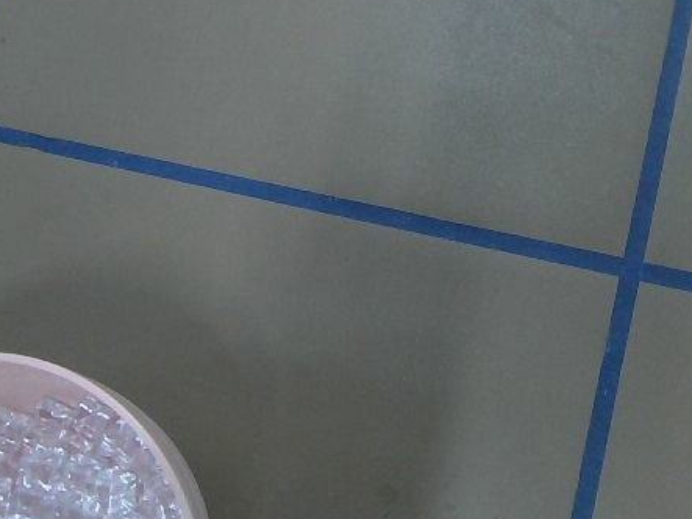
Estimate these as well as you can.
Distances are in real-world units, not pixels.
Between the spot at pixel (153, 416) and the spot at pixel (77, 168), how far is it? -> 15.1 centimetres
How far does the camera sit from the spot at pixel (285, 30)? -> 41.8 centimetres
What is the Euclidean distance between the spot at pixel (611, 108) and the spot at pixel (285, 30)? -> 18.8 centimetres
